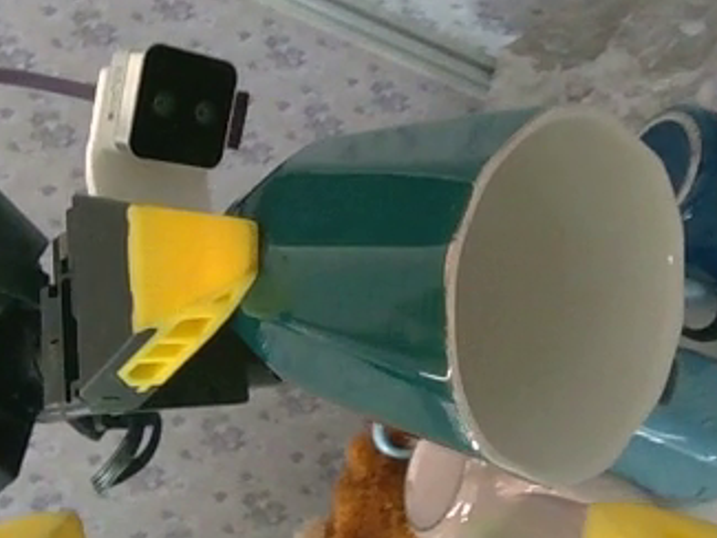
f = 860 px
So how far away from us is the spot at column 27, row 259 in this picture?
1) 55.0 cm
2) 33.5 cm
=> 2
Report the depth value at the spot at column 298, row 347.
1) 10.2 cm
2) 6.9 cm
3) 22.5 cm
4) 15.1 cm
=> 3
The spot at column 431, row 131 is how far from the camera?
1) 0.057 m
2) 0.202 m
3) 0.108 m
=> 2
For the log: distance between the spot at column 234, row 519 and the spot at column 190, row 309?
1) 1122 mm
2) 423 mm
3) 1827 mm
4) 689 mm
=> 4
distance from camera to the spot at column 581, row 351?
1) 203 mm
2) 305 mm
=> 1
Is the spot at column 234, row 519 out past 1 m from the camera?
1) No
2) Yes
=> 1
